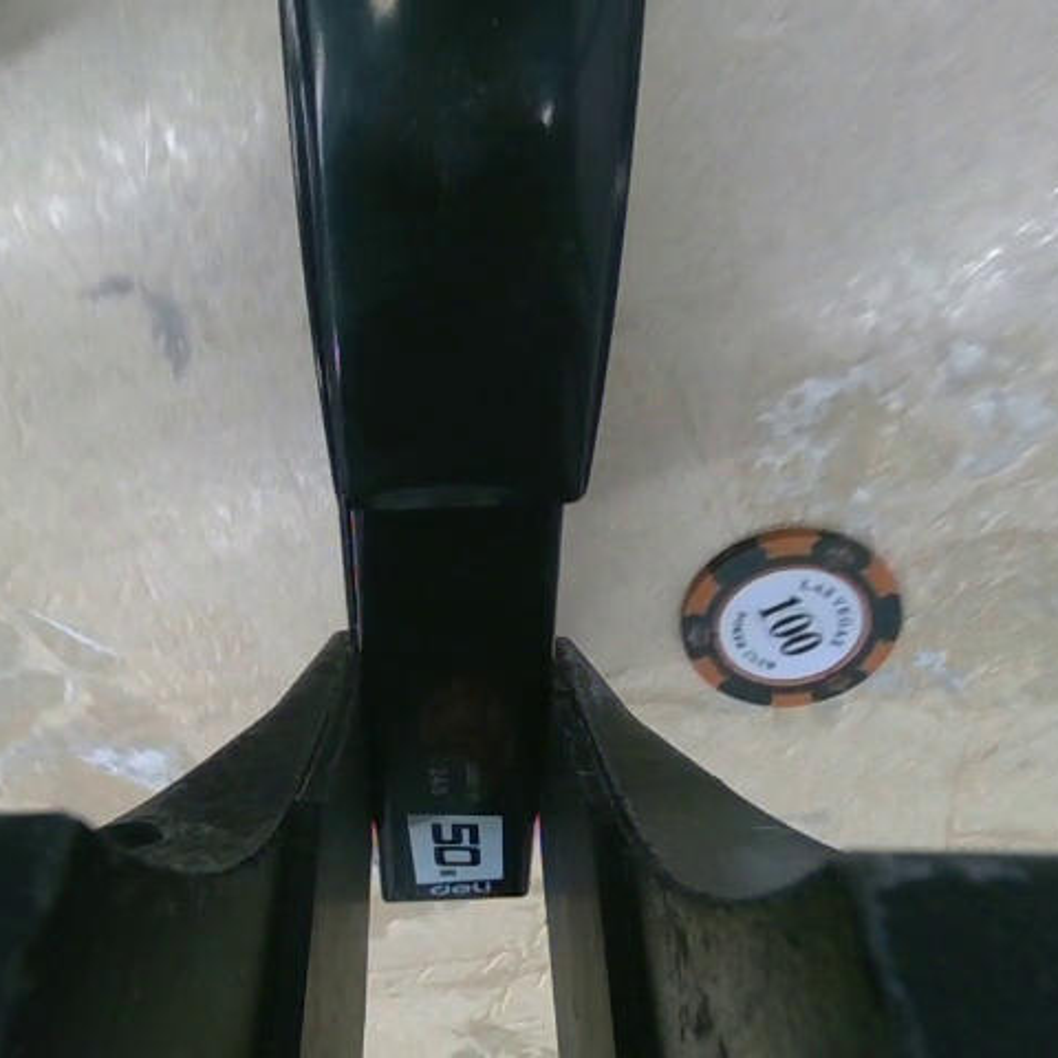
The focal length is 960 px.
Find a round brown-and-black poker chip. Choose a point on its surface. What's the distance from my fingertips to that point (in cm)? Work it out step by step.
Where the fingertips would meet: pixel (457, 711), depth ≈ 14.8 cm
Round brown-and-black poker chip: pixel (792, 600), depth ≈ 17.6 cm
Forward = object depth − fingertip depth = 17.6 − 14.8 = 2.8 cm
Right of the fingertips ≈ 6.1 cm
Down from the fingertips ≈ -1.5 cm
Straight-line distance = √(forward² + right² + down²) = √(2.8² + 6.1² + (-1.5)²) = 6.9 cm
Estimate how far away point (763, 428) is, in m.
0.16
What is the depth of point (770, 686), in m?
0.19
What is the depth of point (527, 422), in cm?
9.2
